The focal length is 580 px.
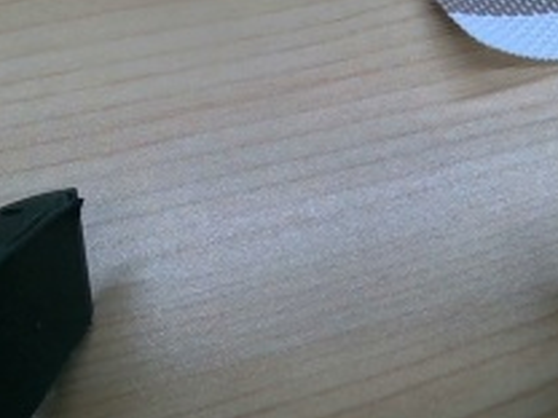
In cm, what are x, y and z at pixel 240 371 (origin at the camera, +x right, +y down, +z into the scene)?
(-0.6, 2.7, 9.7)

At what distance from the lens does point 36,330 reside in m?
0.075

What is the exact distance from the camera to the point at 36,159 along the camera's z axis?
114mm

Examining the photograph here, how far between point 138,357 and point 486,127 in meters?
0.079

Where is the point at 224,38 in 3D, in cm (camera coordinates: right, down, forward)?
(-1.2, -3.7, 12.6)

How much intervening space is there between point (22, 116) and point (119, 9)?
33 mm

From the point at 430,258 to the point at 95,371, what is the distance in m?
0.060

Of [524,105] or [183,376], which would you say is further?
[524,105]

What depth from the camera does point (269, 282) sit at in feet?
0.337

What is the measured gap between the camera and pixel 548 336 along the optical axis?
0.098m

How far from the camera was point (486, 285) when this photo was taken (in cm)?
10.2

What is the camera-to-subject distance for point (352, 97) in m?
0.119

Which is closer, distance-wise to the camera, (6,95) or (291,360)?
(291,360)

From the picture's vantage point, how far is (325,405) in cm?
9.4

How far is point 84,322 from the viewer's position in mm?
95

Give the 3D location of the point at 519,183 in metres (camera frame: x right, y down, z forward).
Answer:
(0.046, -0.005, 0.110)

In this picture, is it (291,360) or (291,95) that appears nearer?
(291,360)

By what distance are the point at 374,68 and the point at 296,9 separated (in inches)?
0.92

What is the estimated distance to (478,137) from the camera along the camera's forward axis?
4.51 inches

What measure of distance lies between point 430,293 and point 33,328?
0.063 meters

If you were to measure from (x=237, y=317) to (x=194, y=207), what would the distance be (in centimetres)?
2.2
